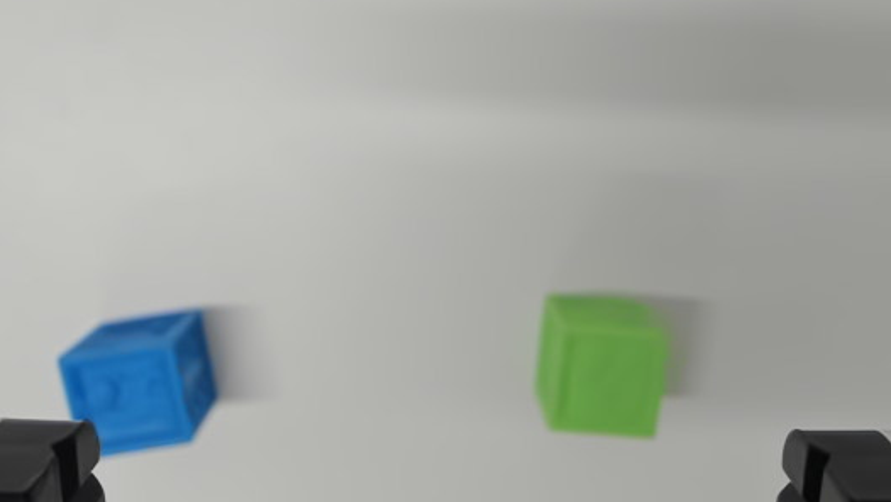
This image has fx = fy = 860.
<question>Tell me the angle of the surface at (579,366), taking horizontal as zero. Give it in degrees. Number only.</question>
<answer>2</answer>
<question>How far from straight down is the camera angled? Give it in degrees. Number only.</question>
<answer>13</answer>
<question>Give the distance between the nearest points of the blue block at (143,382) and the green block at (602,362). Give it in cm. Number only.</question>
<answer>16.6</answer>
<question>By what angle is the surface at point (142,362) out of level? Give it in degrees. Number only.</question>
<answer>1</answer>
